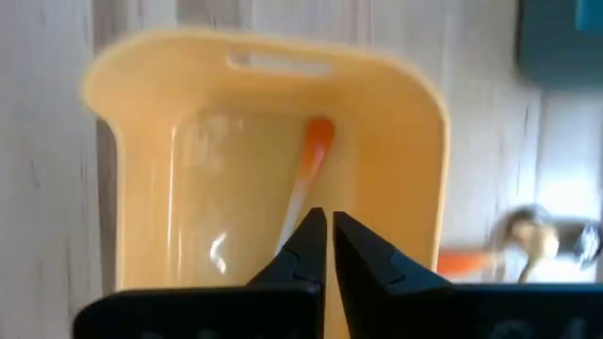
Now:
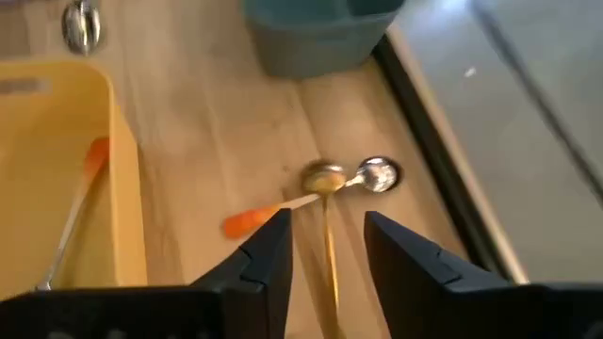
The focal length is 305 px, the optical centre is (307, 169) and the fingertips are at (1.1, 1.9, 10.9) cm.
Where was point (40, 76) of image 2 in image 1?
[329, 67]
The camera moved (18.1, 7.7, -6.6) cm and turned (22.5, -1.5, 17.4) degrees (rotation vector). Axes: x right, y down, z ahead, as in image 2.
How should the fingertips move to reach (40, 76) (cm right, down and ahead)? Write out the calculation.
Same point in image 1: (329, 67)
Lens distortion: small
With the camera's turn undone = (329, 67) rotated by (-22.5, 1.5, -17.4) degrees = (323, 186)
Disparity in x = 323 - 40 = 283 px
Pixels from centre = 323 - 307 = 16 px
Depth = (focal length · move right - pixels from centre · move ahead) / disparity = (305 · 18.1 - 16 · (-6.6)) / 283 = (5520.5 - (-105.6)) / 283 = 5626.1 / 283 = 19.9 cm
Right of the camera ≈ -17.8 cm
Down from the camera ≈ -6.2 cm
Offset = (right, down, depth) - fingertips = (-17.8, -6.2, 19.9) - (1.1, 1.9, 10.9) = (-18.9, -8.1, 9.0) cm
Between the fingers? no
